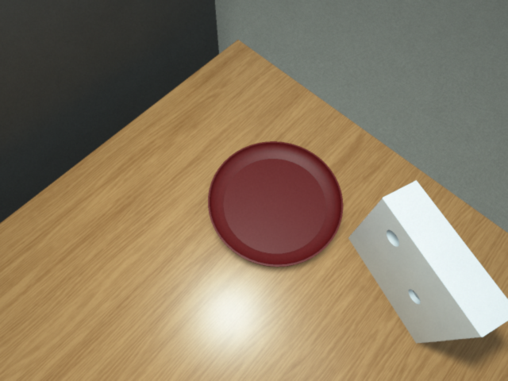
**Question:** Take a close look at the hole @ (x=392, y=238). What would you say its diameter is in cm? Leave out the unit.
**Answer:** 2.0

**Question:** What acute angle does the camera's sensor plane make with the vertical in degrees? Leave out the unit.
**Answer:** 66

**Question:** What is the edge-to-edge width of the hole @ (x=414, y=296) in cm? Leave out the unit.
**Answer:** 1.8

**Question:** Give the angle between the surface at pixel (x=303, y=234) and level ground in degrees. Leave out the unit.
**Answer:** 0

